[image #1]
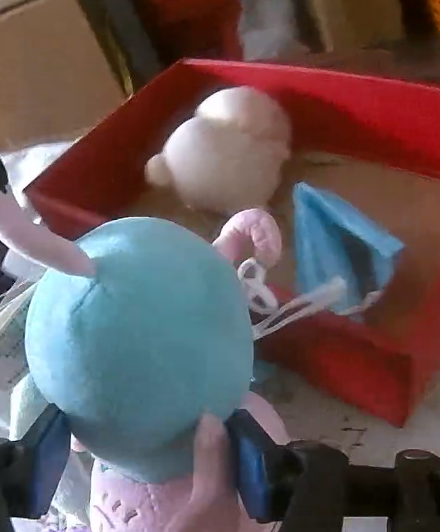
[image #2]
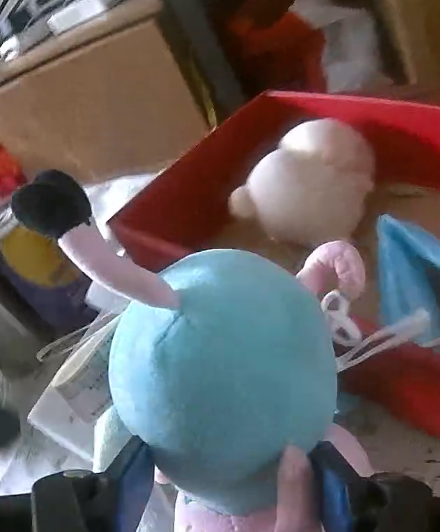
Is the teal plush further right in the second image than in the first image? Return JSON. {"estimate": "yes"}
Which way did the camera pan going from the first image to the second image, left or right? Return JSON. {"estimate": "left"}
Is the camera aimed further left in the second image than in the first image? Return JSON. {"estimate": "yes"}
